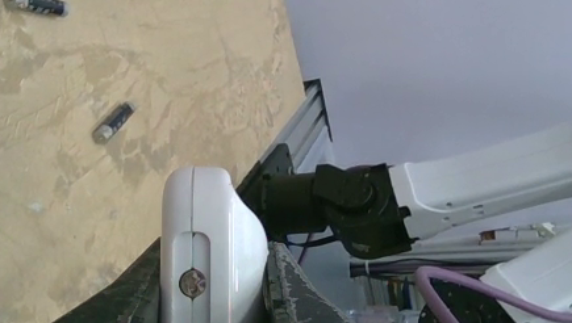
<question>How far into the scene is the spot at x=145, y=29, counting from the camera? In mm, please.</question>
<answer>426 mm.</answer>
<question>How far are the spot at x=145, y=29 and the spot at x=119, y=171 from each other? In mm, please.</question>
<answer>118 mm.</answer>
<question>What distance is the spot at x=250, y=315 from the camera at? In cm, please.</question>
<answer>11.4 cm.</answer>
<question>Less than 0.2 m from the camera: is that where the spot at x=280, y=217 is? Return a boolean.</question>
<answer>False</answer>
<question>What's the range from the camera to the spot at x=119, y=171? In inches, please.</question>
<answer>14.9 in.</answer>
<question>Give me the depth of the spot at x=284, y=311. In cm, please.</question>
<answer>9.6 cm.</answer>
